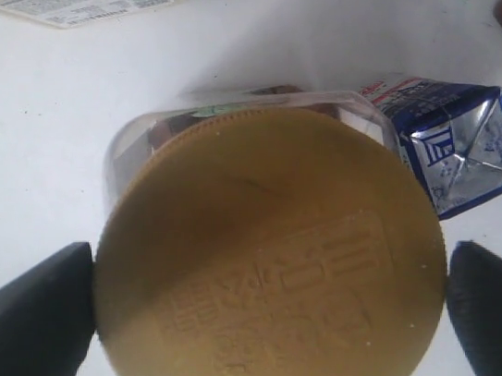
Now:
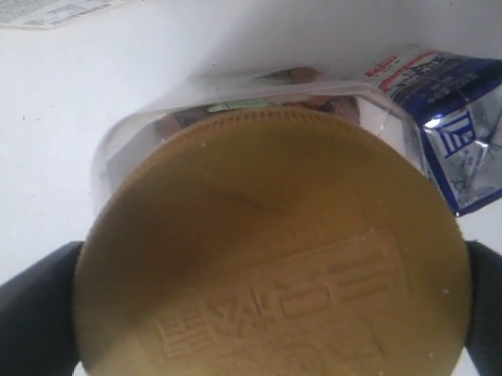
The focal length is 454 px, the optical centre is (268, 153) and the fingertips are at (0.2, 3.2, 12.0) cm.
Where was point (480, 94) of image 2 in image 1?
[461, 112]
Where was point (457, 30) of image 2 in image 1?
[436, 64]
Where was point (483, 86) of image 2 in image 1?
[463, 105]
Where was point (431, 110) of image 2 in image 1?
[418, 123]
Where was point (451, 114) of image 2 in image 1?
[435, 127]
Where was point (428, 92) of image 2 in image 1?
[416, 108]
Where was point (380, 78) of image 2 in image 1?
[369, 98]
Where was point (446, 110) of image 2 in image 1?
[430, 124]
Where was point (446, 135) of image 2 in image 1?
[430, 146]
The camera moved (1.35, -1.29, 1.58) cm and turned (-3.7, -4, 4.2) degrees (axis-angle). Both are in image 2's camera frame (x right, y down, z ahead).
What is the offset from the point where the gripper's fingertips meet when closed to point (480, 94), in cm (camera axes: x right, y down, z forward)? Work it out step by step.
In image 1: (461, 112)
Lens distortion: small
Without the rotation = (461, 112) rotated by (3.7, 4, -4.2) degrees = (497, 65)
Disparity in y = 65 - 94 = -29 px
Pixels from centre = 65 - 153 = -88 px
Depth = (focal length * move down - pixels from centre * move ahead) / disparity = (454 * (-1.29) - (-88) * 1.58) / (-29) = (-585.66 - (-139.04)) / (-29) = -446.62 / (-29) = 15.4 cm
Right of the camera = (x - centre x) * depth / focal length = (480 - 268) * 15.4 / 454 = 7.2 cm
Down from the camera = (y - centre y) * depth / focal length = (94 - 153) * 15.4 / 454 = -2.0 cm
From the fingertips = (right, down, depth) - fingertips = (7.2, -2.0, 15.4) - (0.2, 3.2, 12.0) = (7.0, -5.2, 3.4) cm
Is that point where the fingertips would close? no
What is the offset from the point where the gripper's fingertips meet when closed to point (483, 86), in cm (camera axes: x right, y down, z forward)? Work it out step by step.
In image 1: (463, 105)
Lens distortion: small
Without the rotation = (463, 105) rotated by (3.7, 4, -4.2) degrees = (499, 57)
Disparity in y = 57 - 86 = -29 px
Pixels from centre = 57 - 153 = -96 px
Depth = (focal length * move down - pixels from centre * move ahead) / disparity = (454 * (-1.29) - (-96) * 1.58) / (-29) = (-585.66 - (-151.68)) / (-29) = -433.98 / (-29) = 15.0 cm
Right of the camera = (x - centre x) * depth / focal length = (483 - 268) * 15.0 / 454 = 7.1 cm
Down from the camera = (y - centre y) * depth / focal length = (86 - 153) * 15.0 / 454 = -2.2 cm
From the fingertips = (right, down, depth) - fingertips = (7.1, -2.2, 15.0) - (0.2, 3.2, 12.0) = (6.9, -5.4, 3.0) cm
Is that point where the fingertips would close? no
